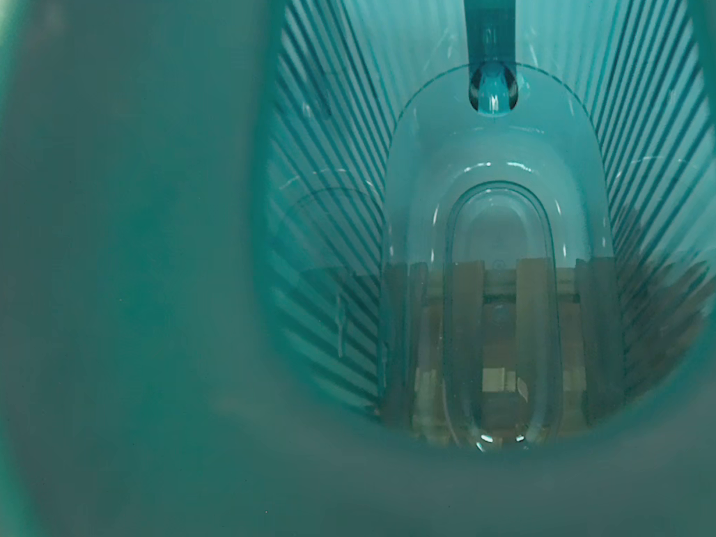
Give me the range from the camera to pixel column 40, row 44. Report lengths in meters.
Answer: about 0.071 m
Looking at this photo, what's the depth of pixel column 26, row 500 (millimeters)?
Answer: about 53 mm
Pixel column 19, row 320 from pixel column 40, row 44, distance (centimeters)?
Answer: about 3.1 cm
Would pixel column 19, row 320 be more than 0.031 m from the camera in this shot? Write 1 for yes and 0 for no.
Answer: 1
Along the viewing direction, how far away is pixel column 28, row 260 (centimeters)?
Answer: about 6.5 cm
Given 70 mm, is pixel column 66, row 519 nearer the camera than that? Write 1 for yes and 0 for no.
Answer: 1
